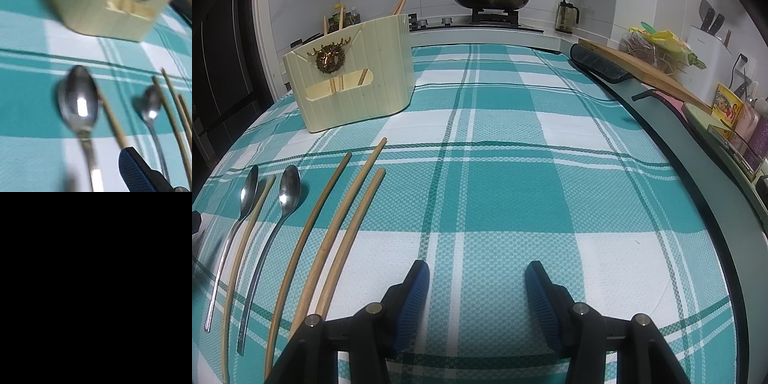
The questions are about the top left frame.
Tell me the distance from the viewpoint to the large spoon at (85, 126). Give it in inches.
7.0 in
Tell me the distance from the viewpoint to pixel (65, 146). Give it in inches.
6.5 in
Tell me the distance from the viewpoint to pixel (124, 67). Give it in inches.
10.8 in
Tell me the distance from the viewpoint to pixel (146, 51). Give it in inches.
13.2 in
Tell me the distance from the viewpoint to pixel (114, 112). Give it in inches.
8.4 in
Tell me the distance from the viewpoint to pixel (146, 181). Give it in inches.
3.5 in
